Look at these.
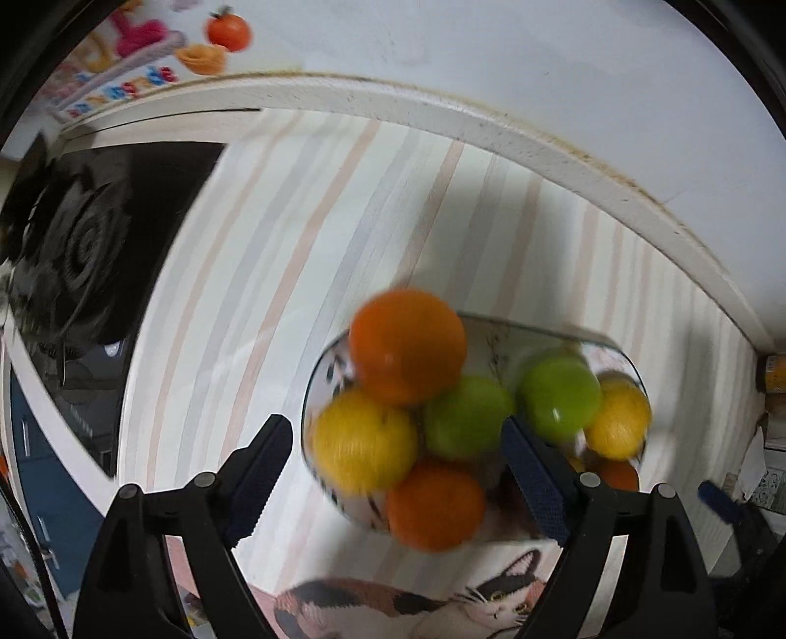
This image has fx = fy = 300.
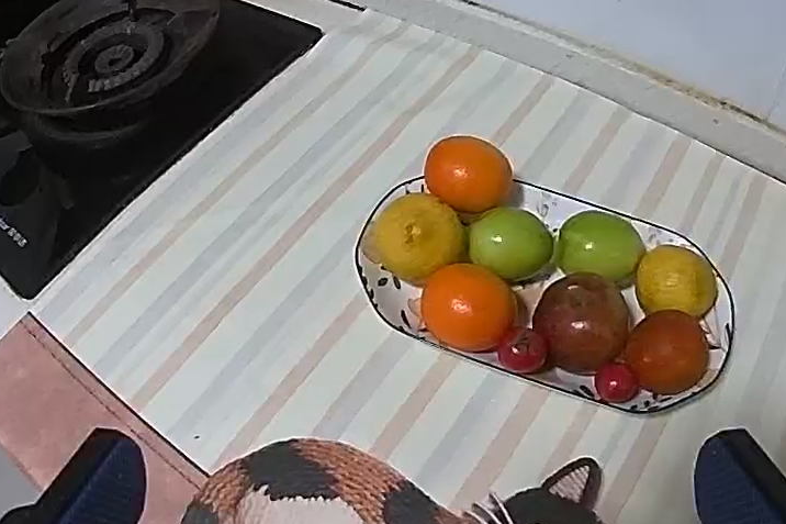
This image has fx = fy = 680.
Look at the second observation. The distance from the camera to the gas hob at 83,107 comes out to 55.5 cm.
